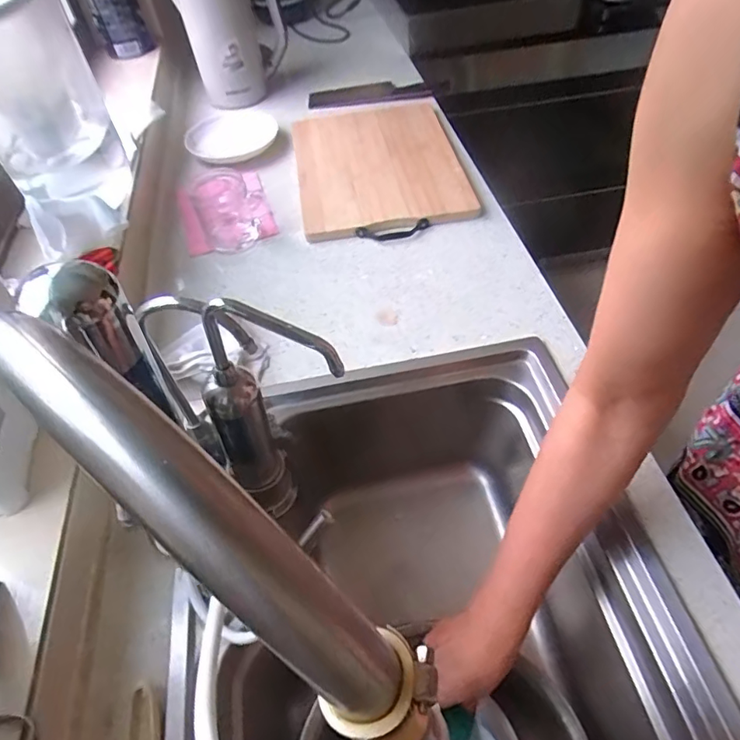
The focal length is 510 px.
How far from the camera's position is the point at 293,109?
1.304m

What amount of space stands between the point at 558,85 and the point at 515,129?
23.4 centimetres

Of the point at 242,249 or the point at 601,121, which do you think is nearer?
the point at 242,249

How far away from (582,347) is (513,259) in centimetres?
18.4

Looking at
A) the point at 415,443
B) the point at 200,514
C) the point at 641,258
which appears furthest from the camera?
the point at 415,443

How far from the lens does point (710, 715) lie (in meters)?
0.409

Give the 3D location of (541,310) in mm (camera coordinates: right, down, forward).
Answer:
(226, -78, 678)

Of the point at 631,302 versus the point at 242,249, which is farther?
the point at 242,249

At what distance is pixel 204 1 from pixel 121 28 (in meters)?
0.260

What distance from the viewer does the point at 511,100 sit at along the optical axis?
1.563m

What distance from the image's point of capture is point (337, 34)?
1.743 meters

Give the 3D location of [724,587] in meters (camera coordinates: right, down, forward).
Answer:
(0.308, 0.189, 0.447)

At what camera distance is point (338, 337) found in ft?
2.190

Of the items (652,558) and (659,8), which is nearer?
(652,558)

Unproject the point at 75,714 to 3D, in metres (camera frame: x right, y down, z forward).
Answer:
(-0.225, 0.264, 0.394)

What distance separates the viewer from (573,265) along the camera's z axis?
6.557 feet

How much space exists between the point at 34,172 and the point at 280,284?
0.358 metres

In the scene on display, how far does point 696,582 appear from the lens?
45.8 cm

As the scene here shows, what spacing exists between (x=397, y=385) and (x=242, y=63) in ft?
3.004

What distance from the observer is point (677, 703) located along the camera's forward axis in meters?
0.424

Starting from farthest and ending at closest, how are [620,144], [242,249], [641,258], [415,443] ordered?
1. [620,144]
2. [242,249]
3. [415,443]
4. [641,258]

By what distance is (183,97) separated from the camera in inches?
51.46

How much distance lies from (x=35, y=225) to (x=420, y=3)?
1.119 m
